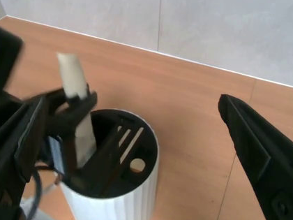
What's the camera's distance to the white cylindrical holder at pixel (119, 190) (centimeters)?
28.4

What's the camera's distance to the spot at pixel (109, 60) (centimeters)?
78.7

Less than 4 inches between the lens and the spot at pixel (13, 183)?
yes

